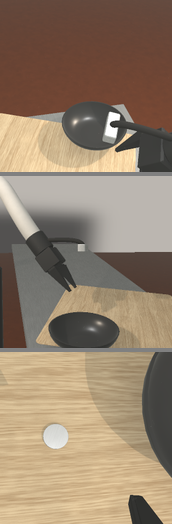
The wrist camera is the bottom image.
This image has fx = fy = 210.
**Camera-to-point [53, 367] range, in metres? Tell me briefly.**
0.212 m or so.

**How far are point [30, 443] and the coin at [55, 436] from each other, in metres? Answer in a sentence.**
I'd say 0.025 m.

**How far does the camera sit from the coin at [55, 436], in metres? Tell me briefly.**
Estimated at 0.203 m.

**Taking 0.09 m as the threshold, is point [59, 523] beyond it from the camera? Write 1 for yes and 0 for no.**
1

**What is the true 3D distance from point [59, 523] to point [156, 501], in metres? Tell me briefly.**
approx 0.101 m

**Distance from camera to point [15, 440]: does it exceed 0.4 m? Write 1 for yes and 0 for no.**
0

